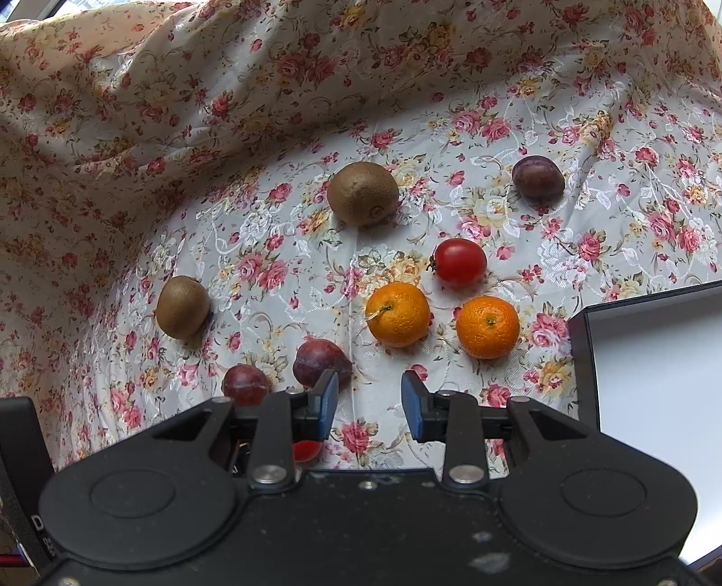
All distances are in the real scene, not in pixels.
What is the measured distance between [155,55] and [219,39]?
0.246ft

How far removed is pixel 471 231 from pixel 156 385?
32.9cm

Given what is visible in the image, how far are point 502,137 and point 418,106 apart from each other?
9.2 centimetres

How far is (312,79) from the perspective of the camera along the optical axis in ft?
0.88

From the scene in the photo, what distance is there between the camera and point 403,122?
29.7 cm

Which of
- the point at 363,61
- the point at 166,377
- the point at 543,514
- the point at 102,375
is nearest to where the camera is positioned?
the point at 543,514

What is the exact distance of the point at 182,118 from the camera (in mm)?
286

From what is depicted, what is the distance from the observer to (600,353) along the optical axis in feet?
0.62

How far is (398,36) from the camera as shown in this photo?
23.6 centimetres

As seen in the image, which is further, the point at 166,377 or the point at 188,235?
the point at 188,235

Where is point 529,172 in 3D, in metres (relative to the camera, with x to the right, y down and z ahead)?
(0.119, -0.092, 0.220)

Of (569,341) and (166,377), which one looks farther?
(166,377)

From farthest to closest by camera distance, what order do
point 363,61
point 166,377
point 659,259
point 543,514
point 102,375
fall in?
point 102,375
point 166,377
point 363,61
point 659,259
point 543,514

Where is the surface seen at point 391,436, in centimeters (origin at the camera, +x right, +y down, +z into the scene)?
(1.4, 9.6, 21.7)

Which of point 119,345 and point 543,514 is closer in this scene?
point 543,514

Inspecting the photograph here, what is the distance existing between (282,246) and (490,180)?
0.614 feet

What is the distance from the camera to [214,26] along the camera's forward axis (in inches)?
8.59

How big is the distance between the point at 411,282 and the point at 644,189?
22.8 cm

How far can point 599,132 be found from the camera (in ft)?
0.74

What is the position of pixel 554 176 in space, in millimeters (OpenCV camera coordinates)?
(137, -90, 214)

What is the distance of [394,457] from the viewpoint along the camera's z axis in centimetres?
21.2

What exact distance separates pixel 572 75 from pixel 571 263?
19.8 cm

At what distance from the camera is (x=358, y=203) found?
0.24m
